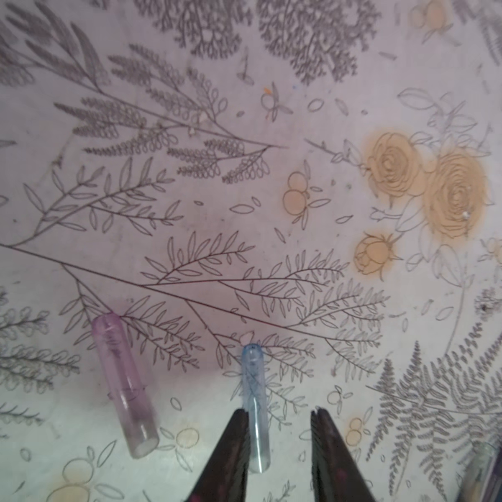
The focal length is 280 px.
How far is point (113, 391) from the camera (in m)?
0.097
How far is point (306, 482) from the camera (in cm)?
12.8
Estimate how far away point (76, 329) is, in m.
0.094
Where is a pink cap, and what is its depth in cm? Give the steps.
Pixel: (122, 382)
Edge pixels: (104, 313), (147, 454)
Apparent size = sqrt((147 - 104)**2 + (454 - 313)**2) = 147 px
Real size ~ 5.3 cm
Depth = focal length * real size / apparent size = 280 * 5.3 / 147 = 10.1 cm
